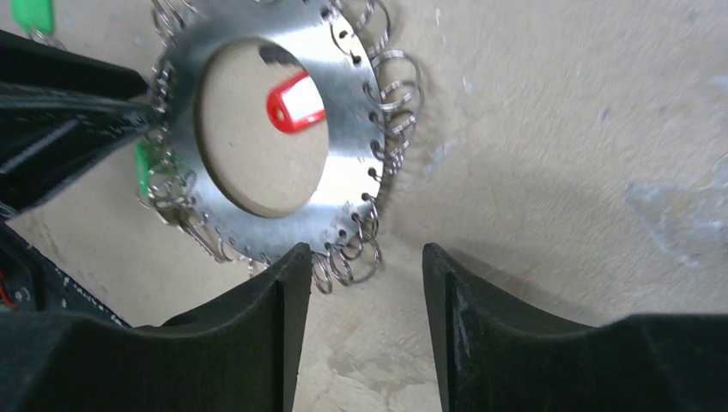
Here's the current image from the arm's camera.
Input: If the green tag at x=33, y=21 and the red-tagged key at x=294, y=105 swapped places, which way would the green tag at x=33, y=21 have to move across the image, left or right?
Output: right
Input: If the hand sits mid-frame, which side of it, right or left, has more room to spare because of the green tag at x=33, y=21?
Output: right
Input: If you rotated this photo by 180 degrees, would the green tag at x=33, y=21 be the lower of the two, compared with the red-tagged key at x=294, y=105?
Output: yes
